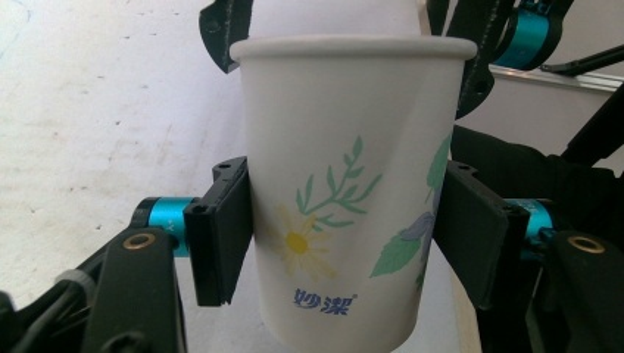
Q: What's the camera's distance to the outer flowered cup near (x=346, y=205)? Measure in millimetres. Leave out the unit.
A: 66
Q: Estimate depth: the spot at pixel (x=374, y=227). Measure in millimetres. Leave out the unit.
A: 68
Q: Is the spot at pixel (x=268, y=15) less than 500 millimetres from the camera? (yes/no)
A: yes
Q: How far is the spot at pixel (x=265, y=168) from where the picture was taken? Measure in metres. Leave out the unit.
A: 0.07
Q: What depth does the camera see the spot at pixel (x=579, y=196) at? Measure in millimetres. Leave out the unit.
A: 316
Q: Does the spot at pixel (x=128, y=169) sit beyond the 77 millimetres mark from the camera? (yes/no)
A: yes
